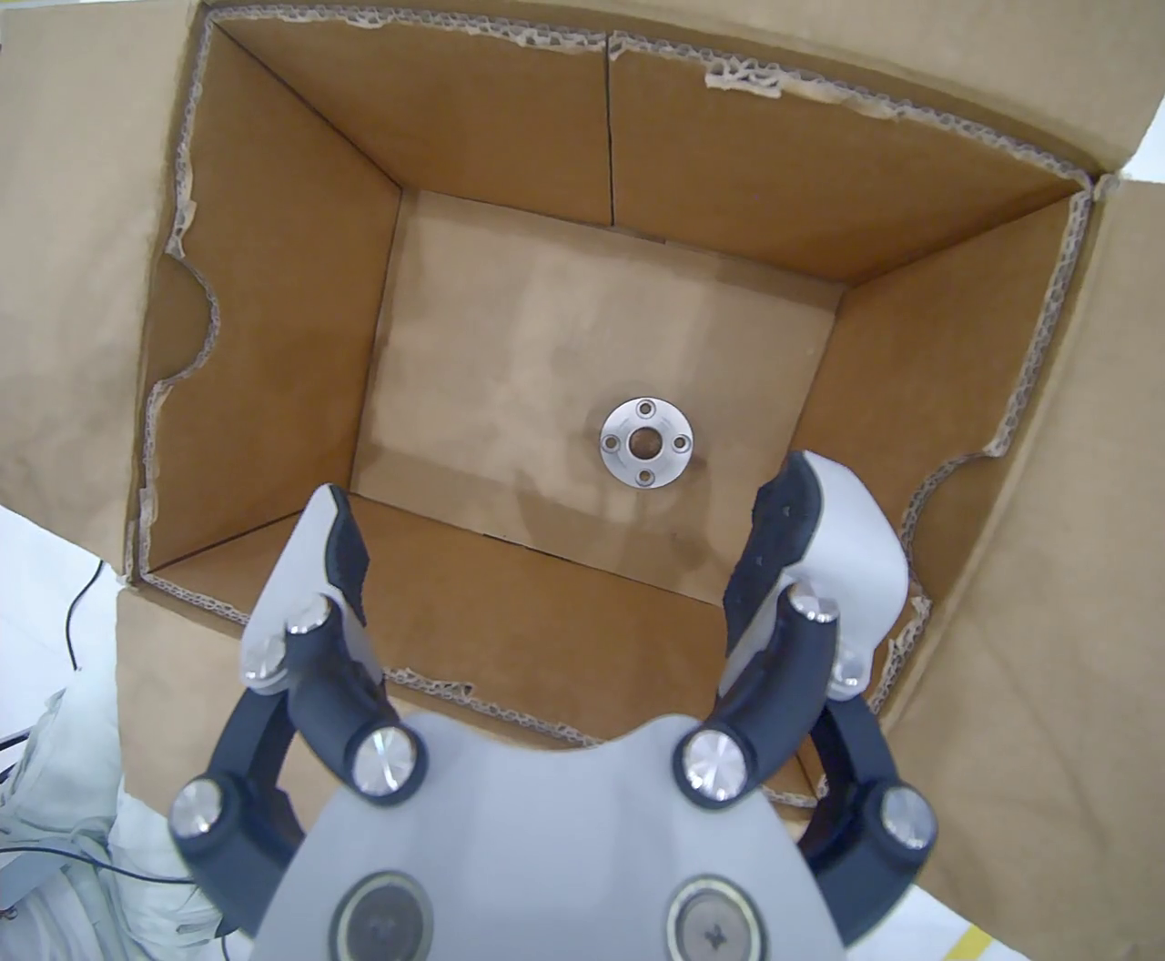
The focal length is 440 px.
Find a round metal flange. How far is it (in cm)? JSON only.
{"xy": [644, 441], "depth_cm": 26.7}
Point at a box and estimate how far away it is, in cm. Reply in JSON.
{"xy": [390, 255], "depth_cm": 29.2}
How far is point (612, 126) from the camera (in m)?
0.158
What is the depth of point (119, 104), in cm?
14.2
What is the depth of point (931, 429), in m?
0.153
